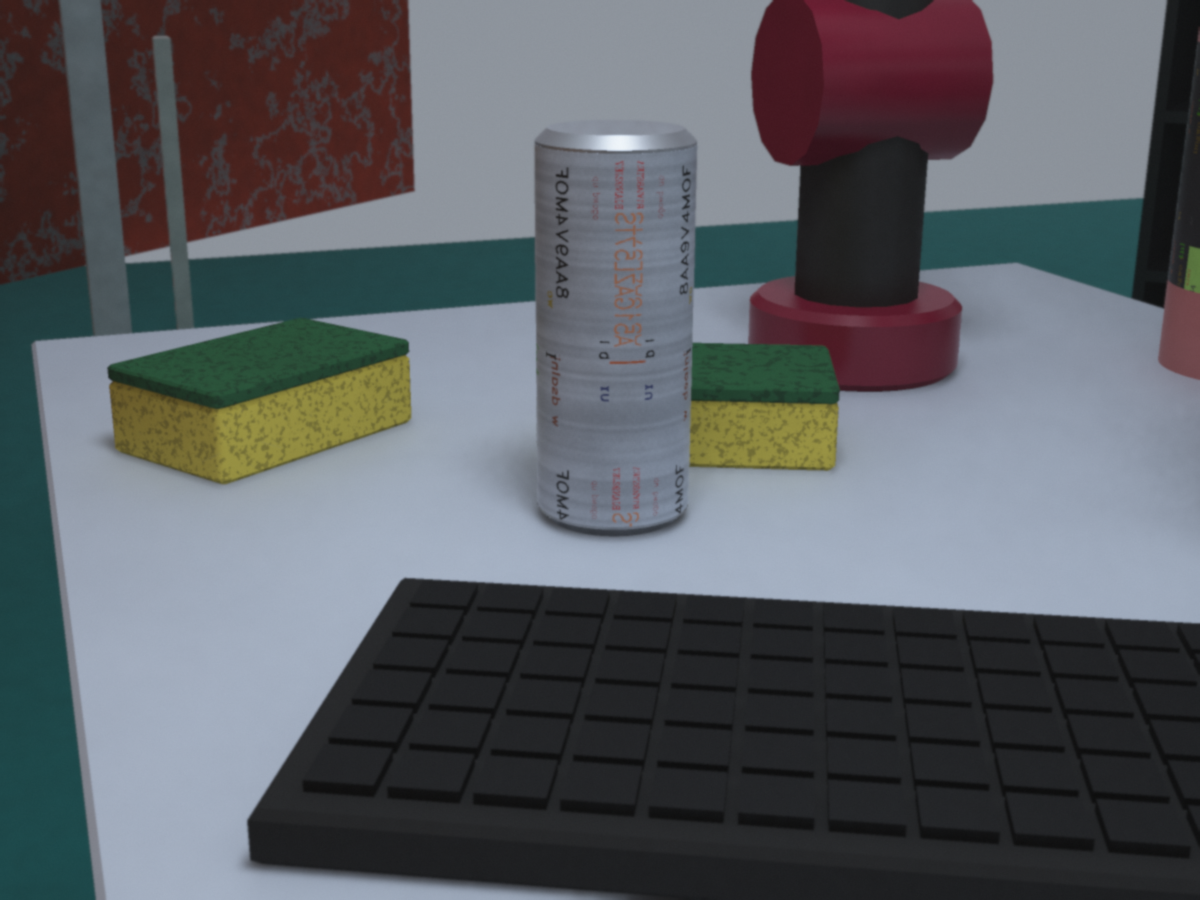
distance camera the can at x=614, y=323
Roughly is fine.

I'd say 19 inches.

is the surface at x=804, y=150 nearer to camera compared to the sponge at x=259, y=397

No.

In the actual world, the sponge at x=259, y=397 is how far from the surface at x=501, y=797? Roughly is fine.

Roughly 11 inches in a straight line.

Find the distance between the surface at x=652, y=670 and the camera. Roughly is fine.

15 inches or so.

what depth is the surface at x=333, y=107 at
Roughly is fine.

Approximately 218 inches.

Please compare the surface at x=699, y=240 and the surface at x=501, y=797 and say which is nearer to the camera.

The surface at x=501, y=797, it seems.

